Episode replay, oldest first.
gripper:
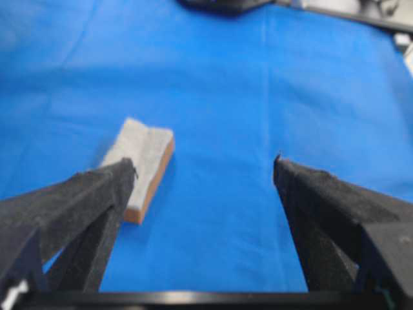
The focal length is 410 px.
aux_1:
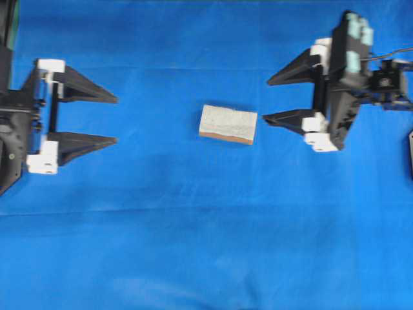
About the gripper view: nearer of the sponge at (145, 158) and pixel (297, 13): the sponge at (145, 158)
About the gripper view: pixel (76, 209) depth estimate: 0.110 m
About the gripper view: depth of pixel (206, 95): 0.533 m
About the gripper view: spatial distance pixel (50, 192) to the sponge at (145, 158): 0.291 m
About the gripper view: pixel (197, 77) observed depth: 0.556 m
